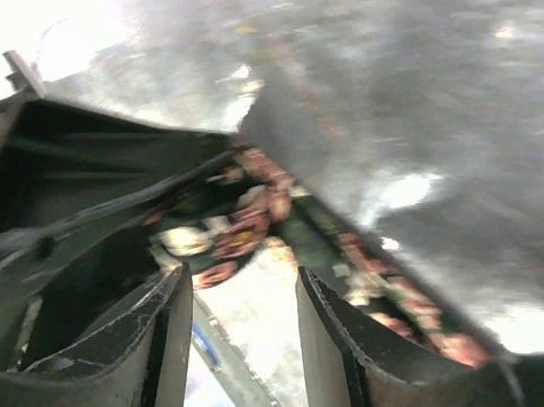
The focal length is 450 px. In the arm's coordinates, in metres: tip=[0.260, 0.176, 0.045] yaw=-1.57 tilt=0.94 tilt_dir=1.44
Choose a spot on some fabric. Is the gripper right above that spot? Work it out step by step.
Fabric: pixel (249, 209)
Where the gripper would land: (310, 240)
Gap right in the image ≈ -0.023 m
Gap up in the image ≈ 0.004 m
Image right, in the arm's axes = (cos(yaw), sin(yaw)) = (cos(-1.57), sin(-1.57)) = (0.001, -1.000)
Image up, in the arm's axes = (-sin(yaw), cos(yaw)) = (1.000, 0.001)
Move = gap right × image right + gap up × image up = -0.023 × (0.001, -1.000) + 0.004 × (1.000, 0.001) = (0.004, 0.023) m
New position = tip + move = (0.260, 0.176) + (0.004, 0.023) = (0.264, 0.199) m
Distance to move = √(0.004² + 0.023²) = 0.023 m
Lined up (within 0.02 m)? 0.023 ≥ 0.02, so no
